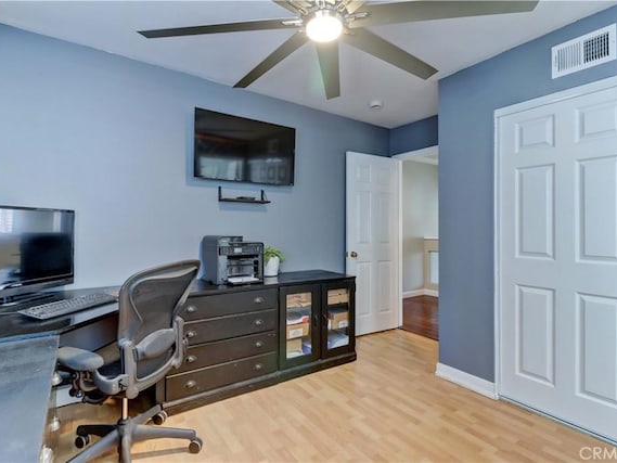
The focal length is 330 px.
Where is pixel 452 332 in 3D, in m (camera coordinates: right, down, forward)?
(1.19, 0.84, 2.74)

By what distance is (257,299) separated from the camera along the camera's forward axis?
2.53 meters

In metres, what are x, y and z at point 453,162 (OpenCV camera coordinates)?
(1.22, -0.58, 2.77)

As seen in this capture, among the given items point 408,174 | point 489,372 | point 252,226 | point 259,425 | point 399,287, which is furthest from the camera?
point 408,174

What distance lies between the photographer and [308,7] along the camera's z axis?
60.2 inches

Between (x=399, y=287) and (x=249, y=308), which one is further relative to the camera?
(x=399, y=287)

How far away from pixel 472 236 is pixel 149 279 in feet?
7.65

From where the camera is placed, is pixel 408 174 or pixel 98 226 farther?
pixel 408 174

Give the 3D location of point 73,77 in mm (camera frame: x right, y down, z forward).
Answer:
(-1661, -1087, 2284)

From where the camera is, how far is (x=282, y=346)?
2.65m

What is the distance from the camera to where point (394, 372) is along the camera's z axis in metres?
2.81

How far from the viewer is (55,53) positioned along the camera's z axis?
2.22 meters

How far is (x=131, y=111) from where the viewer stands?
2500 mm

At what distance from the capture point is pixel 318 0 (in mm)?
1499

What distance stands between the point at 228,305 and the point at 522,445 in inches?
78.1

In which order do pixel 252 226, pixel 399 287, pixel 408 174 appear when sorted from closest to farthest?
pixel 252 226 → pixel 399 287 → pixel 408 174

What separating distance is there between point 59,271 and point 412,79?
3.02 metres

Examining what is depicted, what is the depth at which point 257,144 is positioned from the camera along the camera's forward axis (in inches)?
119

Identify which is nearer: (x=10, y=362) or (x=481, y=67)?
(x=10, y=362)

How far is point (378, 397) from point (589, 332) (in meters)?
1.37

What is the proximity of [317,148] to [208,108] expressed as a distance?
3.97ft

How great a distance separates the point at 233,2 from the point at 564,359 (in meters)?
2.94

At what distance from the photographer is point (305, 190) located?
3.48 metres
